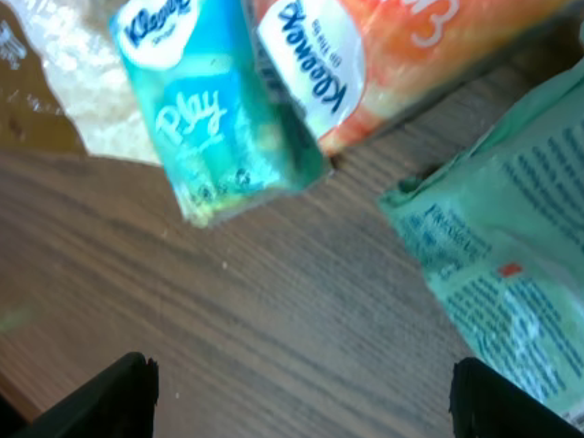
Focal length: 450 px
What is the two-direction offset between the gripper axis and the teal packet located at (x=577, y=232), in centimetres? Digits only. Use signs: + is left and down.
[-5.7, -2.9]
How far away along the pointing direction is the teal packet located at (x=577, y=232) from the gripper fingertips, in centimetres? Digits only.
1.3
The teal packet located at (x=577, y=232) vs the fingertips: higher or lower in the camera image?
higher
